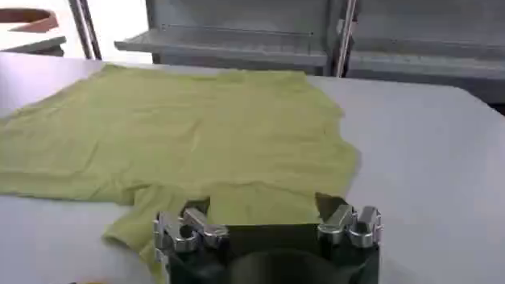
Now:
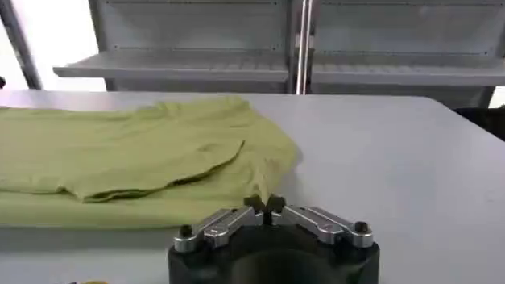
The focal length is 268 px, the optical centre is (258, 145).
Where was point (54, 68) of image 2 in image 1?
[115, 42]
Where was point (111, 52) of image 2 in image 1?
[160, 29]
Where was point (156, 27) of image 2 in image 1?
[203, 7]
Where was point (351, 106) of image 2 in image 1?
[388, 90]
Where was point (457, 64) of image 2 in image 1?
[498, 57]
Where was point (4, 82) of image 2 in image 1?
[63, 51]
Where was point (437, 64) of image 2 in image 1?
[476, 56]
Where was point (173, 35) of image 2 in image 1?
[218, 16]
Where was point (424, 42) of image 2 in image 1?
[465, 33]
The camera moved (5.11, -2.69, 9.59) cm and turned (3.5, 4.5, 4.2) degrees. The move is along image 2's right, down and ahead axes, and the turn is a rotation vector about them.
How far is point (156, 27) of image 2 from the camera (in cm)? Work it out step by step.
In image 1: (203, 7)
Lens distortion: small
With the camera's turn undone = (203, 7) rotated by (-3.5, -4.5, -4.2) degrees = (173, 30)
Shift in x = 173 - 156 = 17 px
Pixels from centre = 173 - 258 = -85 px
Depth = (focal length * move right - pixels from centre * move ahead) / shift = (268 * 5.11 - (-85) * 9.59) / 17 = (1369.48 - (-815.15)) / 17 = 2184.63 / 17 = 128.5 cm
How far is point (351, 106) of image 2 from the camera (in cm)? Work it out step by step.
In image 1: (388, 90)
Lens distortion: small
With the camera's turn undone = (388, 90) rotated by (-3.5, -4.5, -4.2) degrees = (358, 100)
Shift in x = 358 - 351 = 7 px, too small to triangulate
Depth ~ 50.1 cm
